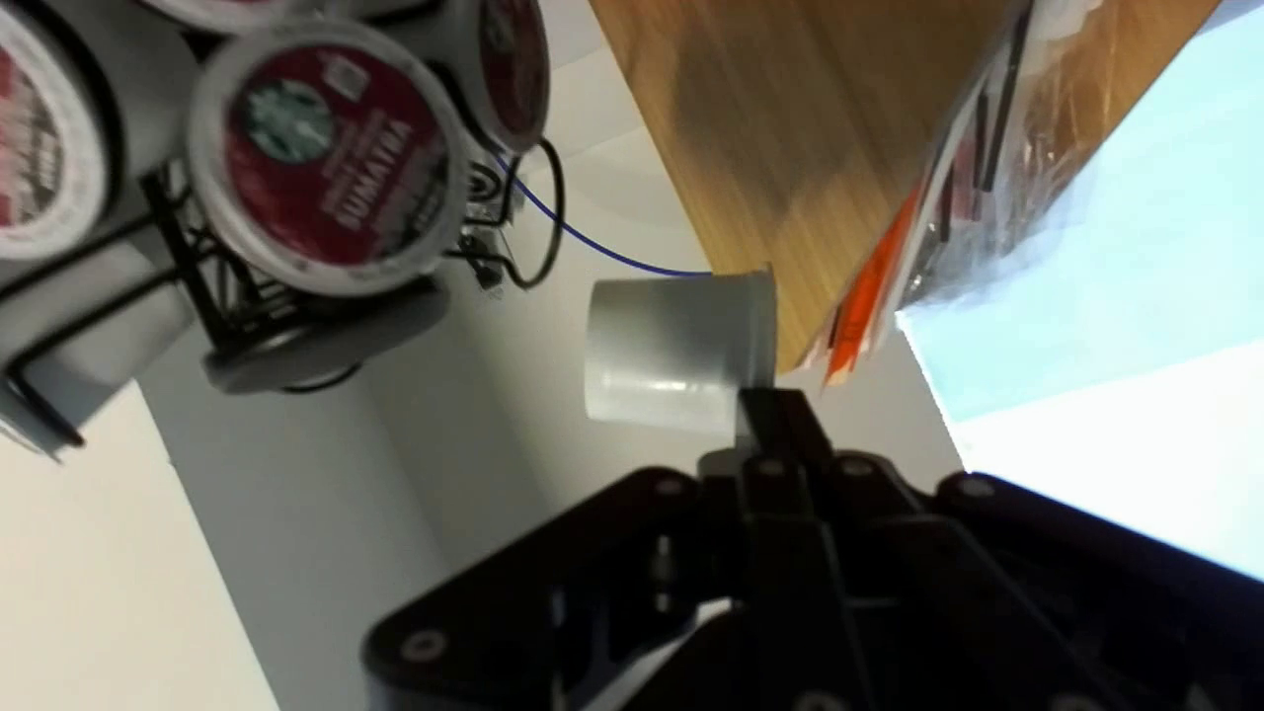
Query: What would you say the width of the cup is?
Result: 4.8 cm
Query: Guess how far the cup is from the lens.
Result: 17.7 cm
